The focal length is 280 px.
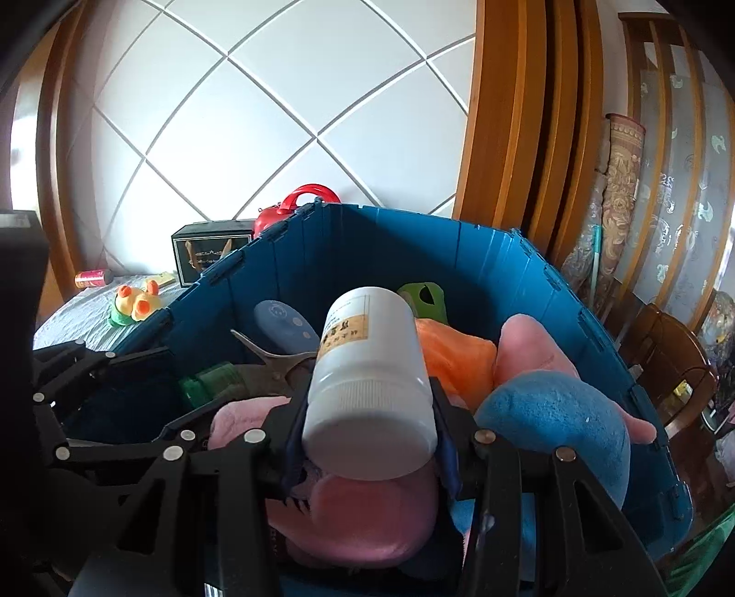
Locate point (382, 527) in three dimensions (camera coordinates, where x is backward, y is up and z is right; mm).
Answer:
(-82, -80, 6)

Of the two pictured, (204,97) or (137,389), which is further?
(204,97)

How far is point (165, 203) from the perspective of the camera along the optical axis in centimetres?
70.5

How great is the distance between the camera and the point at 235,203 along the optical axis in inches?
29.80

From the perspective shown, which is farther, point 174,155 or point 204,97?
point 174,155

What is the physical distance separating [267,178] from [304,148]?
0.464 ft

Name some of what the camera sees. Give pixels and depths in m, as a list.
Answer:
- blue bin [483, 256]: 0.519 m
- white bottle [367, 381]: 0.081 m

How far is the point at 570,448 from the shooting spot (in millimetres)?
62

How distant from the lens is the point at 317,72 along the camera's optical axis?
1.869 ft

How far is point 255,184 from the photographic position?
0.736 meters

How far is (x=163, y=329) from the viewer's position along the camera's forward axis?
16.7 centimetres

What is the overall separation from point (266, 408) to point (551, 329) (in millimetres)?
321

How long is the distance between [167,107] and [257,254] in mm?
786

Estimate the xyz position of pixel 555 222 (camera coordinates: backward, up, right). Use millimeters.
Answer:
(-739, 290, 613)

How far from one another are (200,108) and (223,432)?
2.990 feet

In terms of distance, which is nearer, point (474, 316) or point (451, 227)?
point (451, 227)

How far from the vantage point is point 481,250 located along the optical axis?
0.515 metres

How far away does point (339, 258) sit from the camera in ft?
1.862
